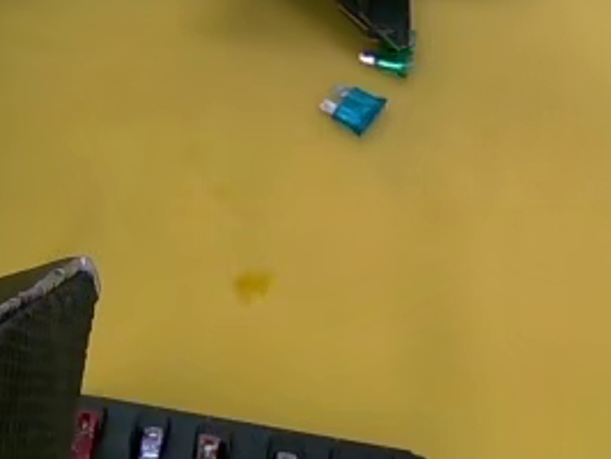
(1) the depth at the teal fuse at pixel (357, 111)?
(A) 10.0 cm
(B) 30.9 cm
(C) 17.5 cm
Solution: (B)
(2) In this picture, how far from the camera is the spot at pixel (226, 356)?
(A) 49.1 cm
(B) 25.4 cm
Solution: (B)
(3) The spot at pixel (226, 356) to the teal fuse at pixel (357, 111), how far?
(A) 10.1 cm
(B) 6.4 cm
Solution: (A)
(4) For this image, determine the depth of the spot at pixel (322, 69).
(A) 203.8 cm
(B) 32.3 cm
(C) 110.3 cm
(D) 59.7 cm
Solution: (B)
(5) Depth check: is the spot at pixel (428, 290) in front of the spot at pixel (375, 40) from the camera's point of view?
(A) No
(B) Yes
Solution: (B)
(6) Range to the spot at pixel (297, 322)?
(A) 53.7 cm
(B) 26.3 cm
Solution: (B)
